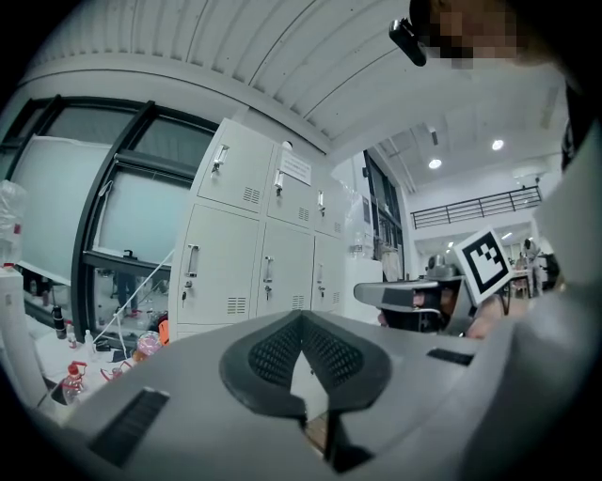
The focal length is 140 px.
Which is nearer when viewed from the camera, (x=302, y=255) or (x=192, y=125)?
(x=302, y=255)

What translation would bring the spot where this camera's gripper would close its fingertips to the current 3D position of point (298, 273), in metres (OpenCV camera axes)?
(-0.015, 0.110, 0.567)

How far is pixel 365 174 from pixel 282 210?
8.321 feet

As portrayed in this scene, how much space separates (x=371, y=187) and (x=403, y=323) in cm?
386.4

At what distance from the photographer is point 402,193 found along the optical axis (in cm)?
490.0

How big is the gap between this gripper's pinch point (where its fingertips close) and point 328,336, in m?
0.036

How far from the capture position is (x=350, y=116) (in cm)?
132.3

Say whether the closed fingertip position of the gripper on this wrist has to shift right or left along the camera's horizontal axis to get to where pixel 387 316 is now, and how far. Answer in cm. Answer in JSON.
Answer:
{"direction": "right", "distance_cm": 11.8}

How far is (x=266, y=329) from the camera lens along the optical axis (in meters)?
0.075

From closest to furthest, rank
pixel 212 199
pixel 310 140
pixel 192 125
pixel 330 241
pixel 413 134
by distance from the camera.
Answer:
1. pixel 212 199
2. pixel 330 241
3. pixel 192 125
4. pixel 310 140
5. pixel 413 134

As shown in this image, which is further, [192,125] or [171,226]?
[192,125]

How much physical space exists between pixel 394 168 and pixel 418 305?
6.156m

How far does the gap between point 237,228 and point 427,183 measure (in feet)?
23.919

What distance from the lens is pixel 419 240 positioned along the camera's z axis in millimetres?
4745

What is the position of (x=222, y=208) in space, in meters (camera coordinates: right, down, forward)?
(-0.296, -0.124, 0.498)

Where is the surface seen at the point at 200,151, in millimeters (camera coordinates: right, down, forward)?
(-1035, -929, 1165)

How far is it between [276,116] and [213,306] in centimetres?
178.7

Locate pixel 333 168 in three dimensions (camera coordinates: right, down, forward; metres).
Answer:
(0.468, -1.007, 1.841)

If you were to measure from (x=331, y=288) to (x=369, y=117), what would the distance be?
1.837 meters

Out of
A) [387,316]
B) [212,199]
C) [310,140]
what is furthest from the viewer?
[310,140]

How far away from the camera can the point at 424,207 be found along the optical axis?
4.683 metres

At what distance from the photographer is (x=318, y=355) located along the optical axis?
3.29 inches

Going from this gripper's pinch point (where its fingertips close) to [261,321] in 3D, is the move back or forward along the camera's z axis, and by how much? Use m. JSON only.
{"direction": "back", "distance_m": 0.024}

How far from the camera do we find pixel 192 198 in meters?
0.430

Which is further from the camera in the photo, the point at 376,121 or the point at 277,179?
the point at 376,121

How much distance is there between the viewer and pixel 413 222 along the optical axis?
510.3 centimetres

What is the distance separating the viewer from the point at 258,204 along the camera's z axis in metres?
0.594
